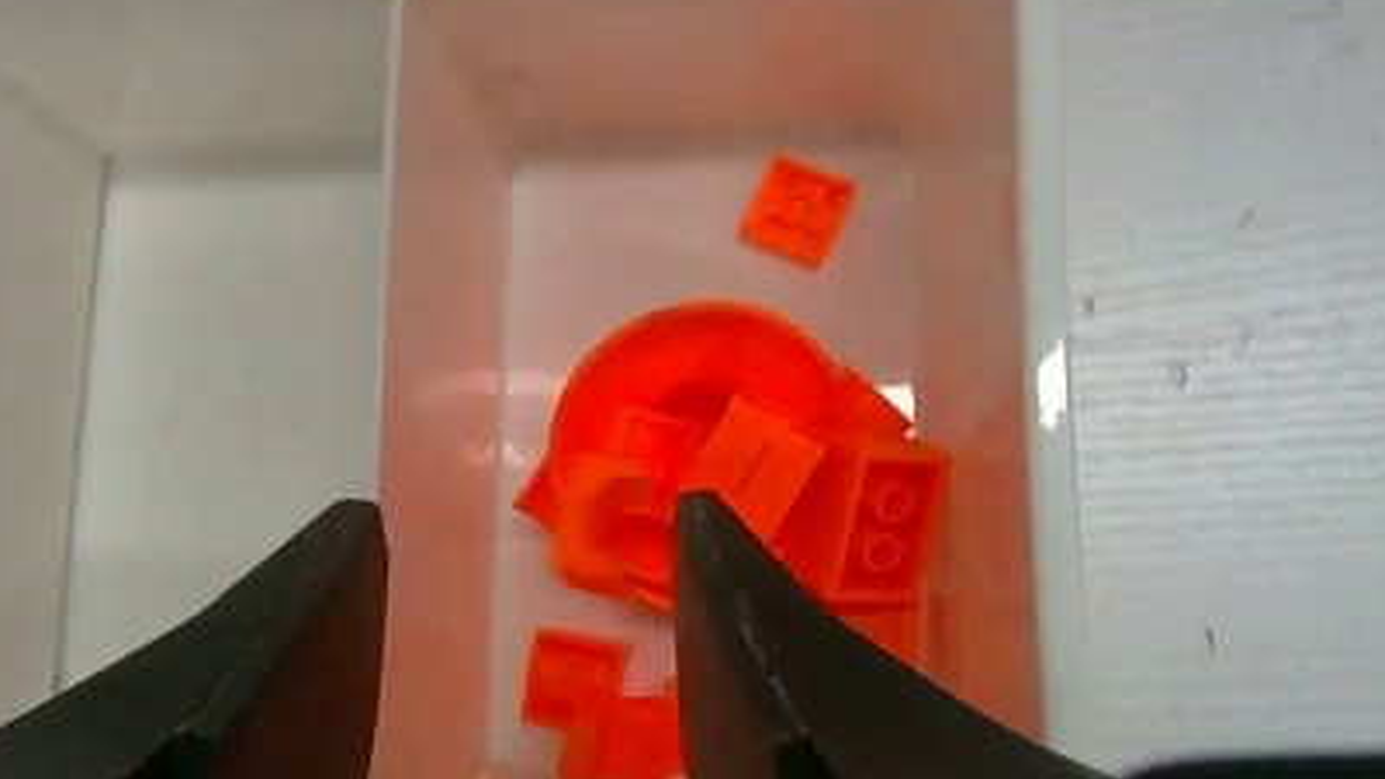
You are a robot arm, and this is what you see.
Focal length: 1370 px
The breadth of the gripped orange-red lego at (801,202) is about 0.6 inches.
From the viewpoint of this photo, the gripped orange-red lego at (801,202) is 9.8 inches away.
